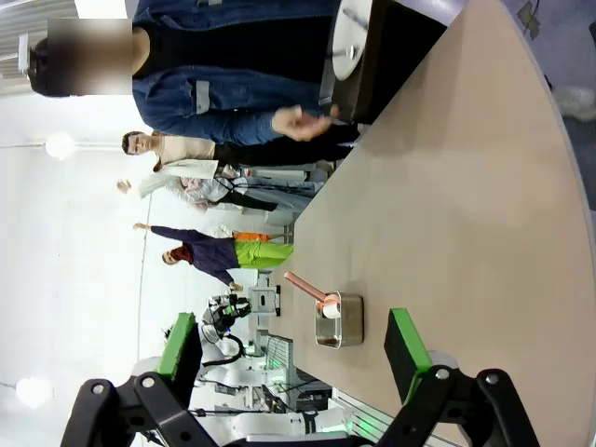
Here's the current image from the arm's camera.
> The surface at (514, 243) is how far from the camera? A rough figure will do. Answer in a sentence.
From the viewpoint of this photo, the surface at (514, 243) is 32 cm away.
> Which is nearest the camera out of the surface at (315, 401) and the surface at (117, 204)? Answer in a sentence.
Comparing the surface at (315, 401) with the surface at (117, 204), the nearer to the camera is the surface at (315, 401).
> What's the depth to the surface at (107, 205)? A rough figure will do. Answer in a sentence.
The camera sees the surface at (107, 205) at a depth of 513 cm.
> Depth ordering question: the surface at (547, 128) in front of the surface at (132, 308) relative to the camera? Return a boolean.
true
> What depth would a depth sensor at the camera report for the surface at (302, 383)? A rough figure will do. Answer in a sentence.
The distance between the lens and the surface at (302, 383) is 214 cm.
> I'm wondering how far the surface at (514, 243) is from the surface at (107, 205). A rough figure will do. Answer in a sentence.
The distance separating the surface at (107, 205) and the surface at (514, 243) is roughly 597 cm.
